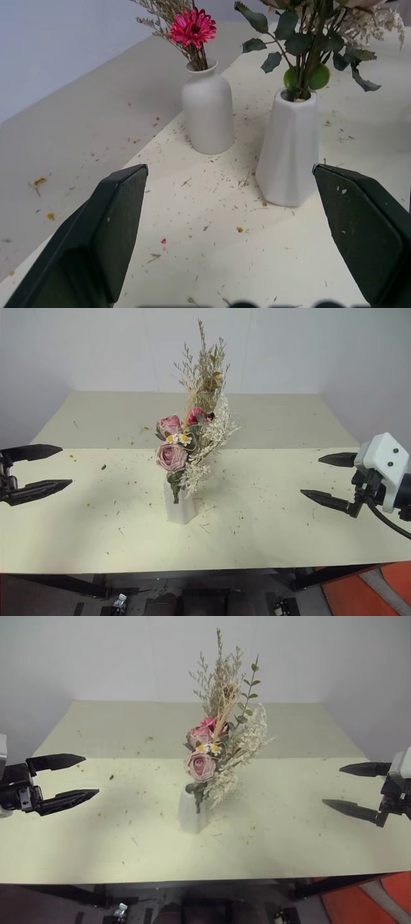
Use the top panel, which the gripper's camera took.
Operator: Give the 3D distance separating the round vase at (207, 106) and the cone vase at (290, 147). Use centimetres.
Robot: About 13.8 cm, straight-line.
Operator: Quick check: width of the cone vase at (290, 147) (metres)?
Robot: Looks like 0.060 m.
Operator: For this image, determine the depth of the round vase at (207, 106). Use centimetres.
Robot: The camera is 34.9 cm from the round vase at (207, 106).
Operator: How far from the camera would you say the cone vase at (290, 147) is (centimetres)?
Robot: The depth is 25.6 cm.
